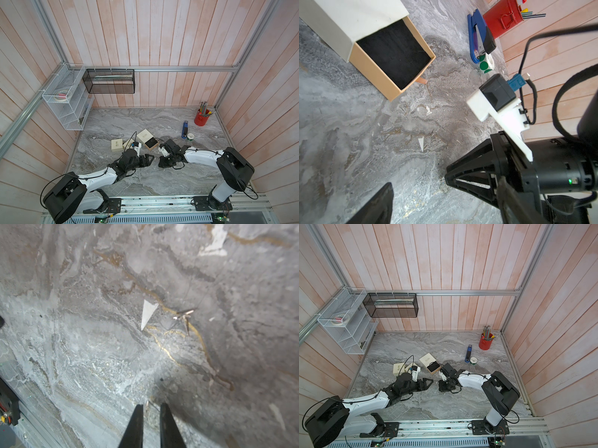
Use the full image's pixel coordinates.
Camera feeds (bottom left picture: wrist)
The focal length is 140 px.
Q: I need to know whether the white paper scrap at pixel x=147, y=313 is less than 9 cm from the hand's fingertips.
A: Yes.
